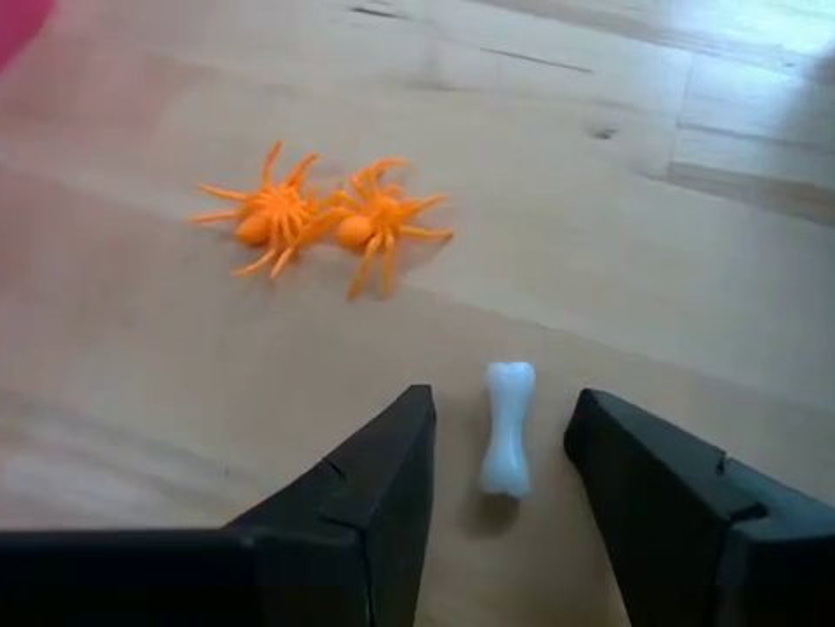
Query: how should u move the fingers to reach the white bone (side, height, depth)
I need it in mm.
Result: 3 millimeters left, 4 millimeters down, 15 millimeters back
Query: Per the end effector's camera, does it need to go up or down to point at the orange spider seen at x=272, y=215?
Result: up
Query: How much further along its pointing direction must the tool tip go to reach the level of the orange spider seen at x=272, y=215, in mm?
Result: around 20 millimeters
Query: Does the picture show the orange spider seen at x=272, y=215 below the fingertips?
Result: no
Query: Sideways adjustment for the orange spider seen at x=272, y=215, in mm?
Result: 50 millimeters left
